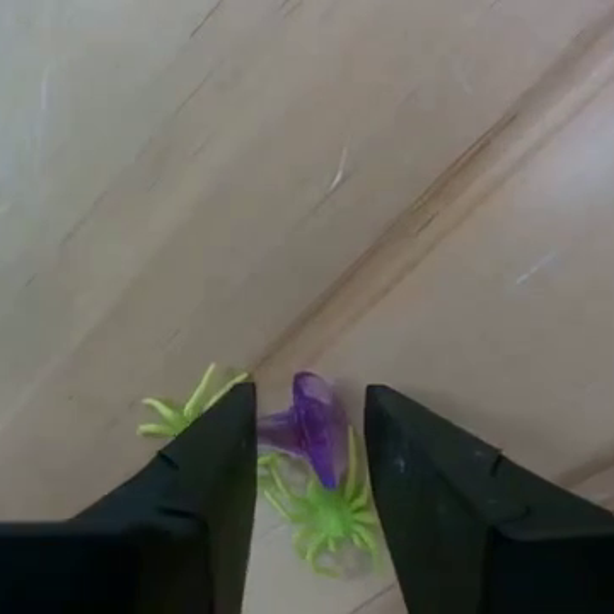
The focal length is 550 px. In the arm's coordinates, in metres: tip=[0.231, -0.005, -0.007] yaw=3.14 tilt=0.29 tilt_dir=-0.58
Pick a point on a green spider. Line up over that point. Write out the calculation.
Green spider: pixel (326, 517)
Where the gripper would land: (316, 403)
Offset right in the picture ≈ 0.002 m
Offset up in the picture ≈ -0.027 m
Picture right, in the arm's axes = (cos(yaw), sin(yaw)) = (cos(3.14), sin(3.14)) = (-1.000, 0.002)
Picture up, in the arm's axes = (-sin(yaw), cos(yaw)) = (-0.002, -1.000)
Move = offset right · picture right + offset up · picture up = 0.002 · (-1.000, 0.002) + (-0.027) · (-0.002, -1.000) = (-0.002, 0.027) m
Goal = tip + move = (0.231, -0.005) + (-0.002, 0.027) = (0.229, 0.022) m
Distance to move = √((-0.002)² + 0.027²) = 0.027 m
Lined up before the move (within 0.02 m)? 0.027 ≥ 0.02, so no
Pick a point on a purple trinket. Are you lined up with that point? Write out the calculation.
Purple trinket: pixel (309, 422)
Where the gripper would land: (316, 403)
Offset right in the picture ≈ -0.002 m
Offset up in the picture ≈ -0.004 m
Picture right, in the arm's axes = (cos(yaw), sin(yaw)) = (cos(3.14), sin(3.14)) = (-1.000, 0.002)
Picture up, in the arm's axes = (-sin(yaw), cos(yaw)) = (-0.002, -1.000)
Move = offset right · picture right + offset up · picture up = -0.002 · (-1.000, 0.002) + (-0.004) · (-0.002, -1.000) = (0.002, 0.004) m
Goal = tip + move = (0.231, -0.005) + (0.002, 0.004) = (0.233, -0.001) m
Distance to move = √(0.002² + 0.004²) = 0.004 m
Lined up (within 0.02 m)? 0.004 < 0.02, so yes
